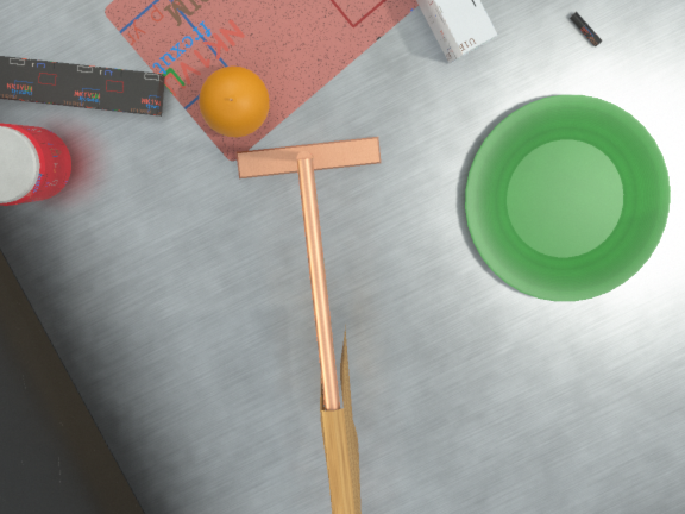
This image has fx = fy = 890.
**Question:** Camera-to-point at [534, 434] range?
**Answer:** 105.4 centimetres

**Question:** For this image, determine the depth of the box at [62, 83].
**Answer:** 95.5 centimetres

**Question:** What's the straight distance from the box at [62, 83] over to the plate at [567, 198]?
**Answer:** 57.2 centimetres

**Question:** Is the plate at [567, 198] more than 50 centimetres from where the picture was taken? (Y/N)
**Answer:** Y

